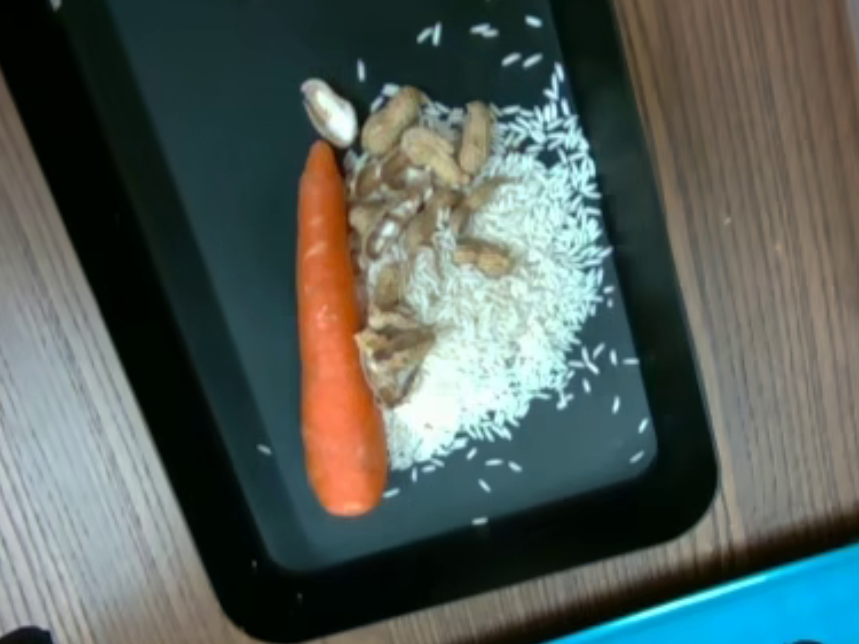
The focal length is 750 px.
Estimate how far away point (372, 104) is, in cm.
26.7
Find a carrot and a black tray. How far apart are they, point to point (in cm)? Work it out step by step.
Carrot: pixel (342, 429), depth ≈ 26.8 cm
Black tray: pixel (134, 60), depth ≈ 26.6 cm
Offset across the image ≈ 15.2 cm
Depth offset = 26.8 - 26.6 = 0.2 cm
Total distance = sqrt(offset across the image^2 + depth offset^2) = sqrt(15.2^2 + 0.2^2) = 15.2 cm
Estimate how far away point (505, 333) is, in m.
0.277
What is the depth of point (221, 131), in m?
0.271
